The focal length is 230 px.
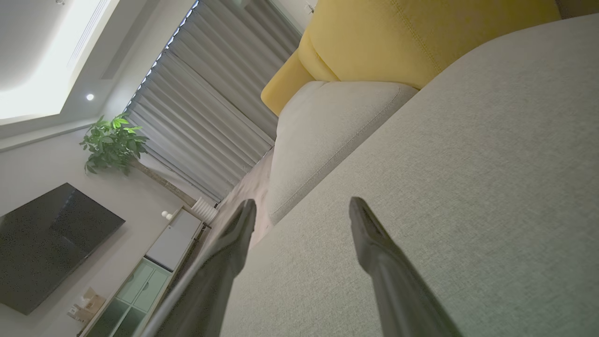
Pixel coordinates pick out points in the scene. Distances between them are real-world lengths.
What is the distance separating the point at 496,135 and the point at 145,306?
2.526 m

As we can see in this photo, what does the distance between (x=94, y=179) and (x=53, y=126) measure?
91.5cm

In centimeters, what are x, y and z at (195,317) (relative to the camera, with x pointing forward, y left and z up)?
(6.7, 3.1, -3.8)

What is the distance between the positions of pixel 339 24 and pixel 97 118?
4282 mm

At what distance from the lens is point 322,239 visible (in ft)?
1.023

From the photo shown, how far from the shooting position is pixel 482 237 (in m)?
0.171

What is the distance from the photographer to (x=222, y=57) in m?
3.269

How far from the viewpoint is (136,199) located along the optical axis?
300.3 centimetres

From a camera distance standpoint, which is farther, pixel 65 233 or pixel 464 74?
pixel 65 233

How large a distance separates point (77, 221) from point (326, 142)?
275.9 cm

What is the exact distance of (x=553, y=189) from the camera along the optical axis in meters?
0.156

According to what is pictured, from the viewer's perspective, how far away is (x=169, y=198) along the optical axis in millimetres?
3452

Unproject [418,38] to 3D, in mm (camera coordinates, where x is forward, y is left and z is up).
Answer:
(495, -260, 327)

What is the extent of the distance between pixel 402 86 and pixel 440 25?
0.159m

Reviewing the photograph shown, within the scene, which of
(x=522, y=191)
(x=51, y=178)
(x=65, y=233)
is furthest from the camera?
(x=51, y=178)

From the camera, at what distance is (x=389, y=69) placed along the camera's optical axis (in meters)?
0.666

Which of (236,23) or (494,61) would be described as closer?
(494,61)

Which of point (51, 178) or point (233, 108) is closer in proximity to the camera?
point (51, 178)

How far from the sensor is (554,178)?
0.523ft

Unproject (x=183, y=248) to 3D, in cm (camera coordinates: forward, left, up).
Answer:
(259.4, 131.5, -69.9)

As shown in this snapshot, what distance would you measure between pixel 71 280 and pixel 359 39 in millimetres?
2785

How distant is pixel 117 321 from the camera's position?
5.922 ft

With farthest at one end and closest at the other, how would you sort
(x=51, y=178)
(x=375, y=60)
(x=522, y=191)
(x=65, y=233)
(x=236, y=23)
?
1. (x=236, y=23)
2. (x=51, y=178)
3. (x=65, y=233)
4. (x=375, y=60)
5. (x=522, y=191)
